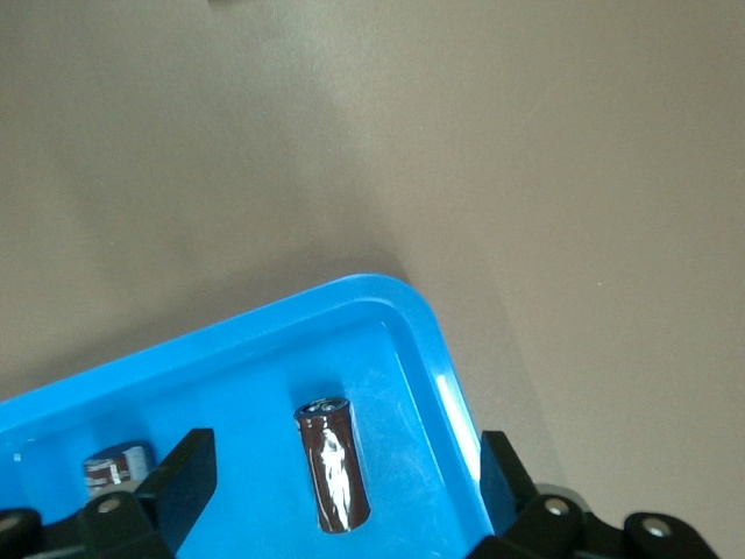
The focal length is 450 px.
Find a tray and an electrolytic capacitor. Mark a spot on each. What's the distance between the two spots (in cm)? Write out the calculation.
Tray: at (448, 402), depth ≈ 22.3 cm
Electrolytic capacitor: at (335, 480), depth ≈ 22.1 cm
Gap across the image ≈ 6.7 cm
Depth gap = 22.3 - 22.1 = 0.2 cm
Total distance = sqrt(gap across the image^2 + depth gap^2) = sqrt(6.7^2 + 0.2^2) = 6.7 cm
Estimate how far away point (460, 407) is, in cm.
22.3
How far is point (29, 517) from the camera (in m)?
0.099
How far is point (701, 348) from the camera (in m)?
0.259
